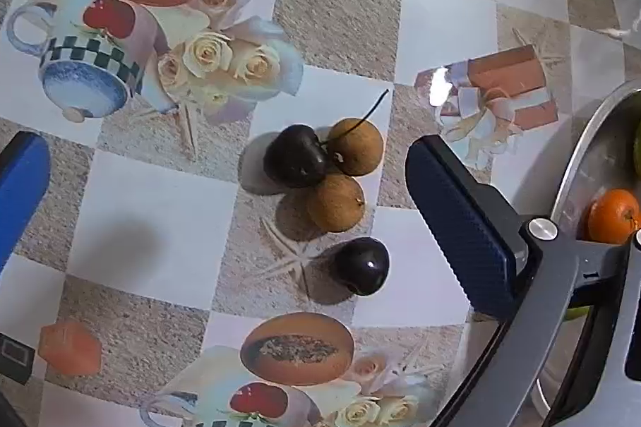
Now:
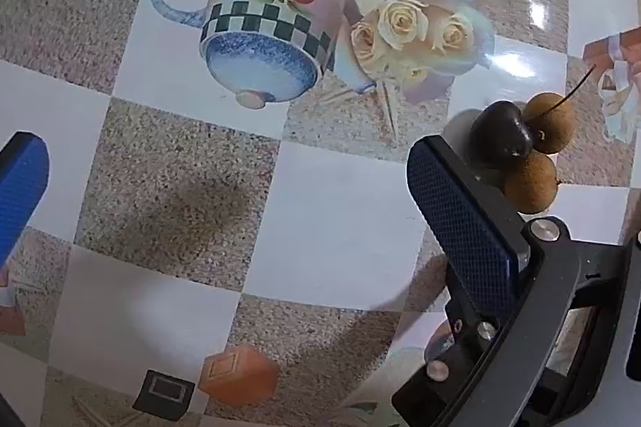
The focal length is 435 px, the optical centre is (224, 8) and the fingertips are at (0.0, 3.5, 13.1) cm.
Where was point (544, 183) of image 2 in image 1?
[340, 203]
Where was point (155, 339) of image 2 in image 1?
[2, 308]
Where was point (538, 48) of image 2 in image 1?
[357, 76]
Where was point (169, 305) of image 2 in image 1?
[12, 278]
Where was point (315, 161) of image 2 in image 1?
[122, 167]
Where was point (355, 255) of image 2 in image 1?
[160, 252]
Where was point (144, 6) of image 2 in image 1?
[2, 40]
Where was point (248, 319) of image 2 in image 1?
[73, 297]
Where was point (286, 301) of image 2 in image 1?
[103, 285]
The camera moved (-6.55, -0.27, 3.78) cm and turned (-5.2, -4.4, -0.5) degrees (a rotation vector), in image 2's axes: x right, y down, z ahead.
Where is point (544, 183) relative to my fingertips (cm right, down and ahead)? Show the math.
In image 1: (340, 203)
Lens distortion: too large to triangulate
Depth by eye ~ 12.5 cm
Right of the camera ~ 12.5 cm
Down from the camera ~ 6.8 cm
From the fingertips = (right, down, depth) - fingertips = (12.5, 6.8, 12.5) - (0.0, 3.5, 13.1) = (12.5, 3.3, -0.6) cm
Between the fingers? no
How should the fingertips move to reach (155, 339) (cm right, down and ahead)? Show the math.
In image 1: (2, 308)
Lens distortion: too large to triangulate
Depth by eye ~ 13.0 cm
Right of the camera ~ -2.6 cm
Down from the camera ~ 12.7 cm
From the fingertips = (right, down, depth) - fingertips = (-2.6, 12.7, 13.0) - (0.0, 3.5, 13.1) = (-2.6, 9.2, -0.1) cm
Between the fingers? no
